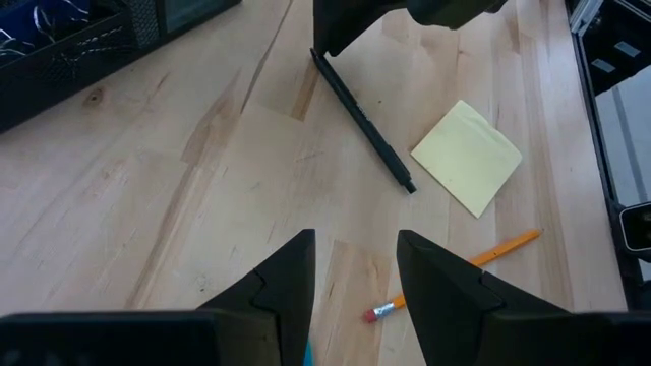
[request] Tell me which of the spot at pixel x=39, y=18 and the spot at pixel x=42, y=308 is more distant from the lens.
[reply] spot at pixel x=39, y=18
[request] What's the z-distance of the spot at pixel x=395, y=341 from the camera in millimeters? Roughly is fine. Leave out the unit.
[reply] 207
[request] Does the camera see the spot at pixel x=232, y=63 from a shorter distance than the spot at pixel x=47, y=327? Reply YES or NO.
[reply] NO.
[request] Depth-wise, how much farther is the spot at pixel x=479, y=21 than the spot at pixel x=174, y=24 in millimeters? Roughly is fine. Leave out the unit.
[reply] 162
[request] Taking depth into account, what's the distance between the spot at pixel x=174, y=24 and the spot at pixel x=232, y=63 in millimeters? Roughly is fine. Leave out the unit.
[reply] 45
